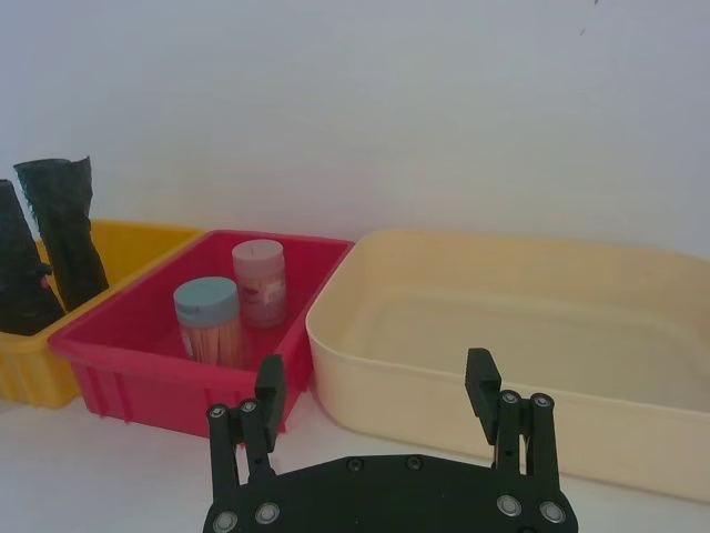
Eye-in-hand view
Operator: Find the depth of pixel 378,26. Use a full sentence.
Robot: In camera coordinates, pixel 378,26 has a depth of 44 cm.
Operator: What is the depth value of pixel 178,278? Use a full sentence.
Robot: The depth at pixel 178,278 is 45 cm.
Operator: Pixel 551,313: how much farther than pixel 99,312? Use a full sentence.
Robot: The camera's distance to pixel 551,313 is greater than its distance to pixel 99,312 by 9 cm.
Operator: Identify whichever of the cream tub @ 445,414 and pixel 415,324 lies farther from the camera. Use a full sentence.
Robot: As for the cream tub @ 445,414 and pixel 415,324, the farther away is pixel 415,324.
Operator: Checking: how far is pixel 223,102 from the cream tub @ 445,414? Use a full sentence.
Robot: distance from pixel 223,102 to the cream tub @ 445,414 is roughly 44 cm
